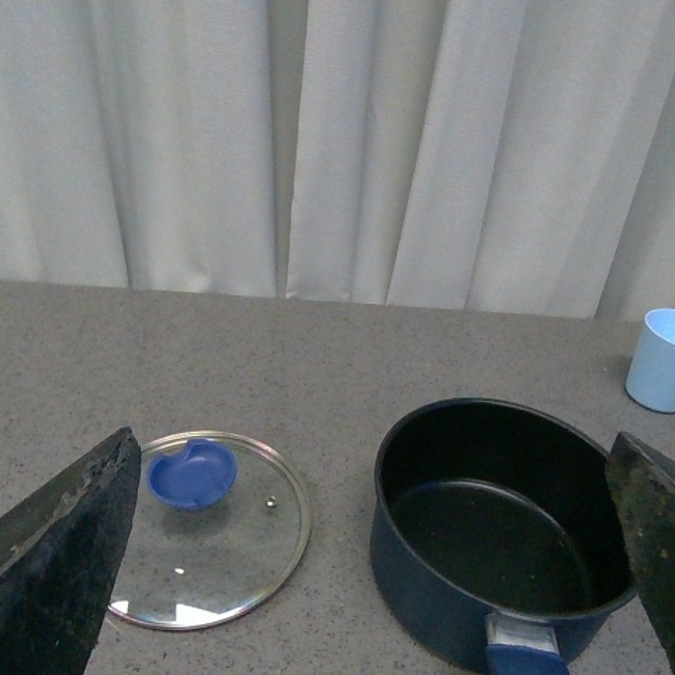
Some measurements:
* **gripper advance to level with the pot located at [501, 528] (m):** 0.216
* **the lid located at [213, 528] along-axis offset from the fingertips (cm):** 21.1
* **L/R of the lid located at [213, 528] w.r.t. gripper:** left
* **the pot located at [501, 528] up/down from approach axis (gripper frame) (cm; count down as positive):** 26.1
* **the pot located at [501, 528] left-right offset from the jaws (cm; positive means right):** 12.8
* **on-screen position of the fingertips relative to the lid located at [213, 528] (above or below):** above
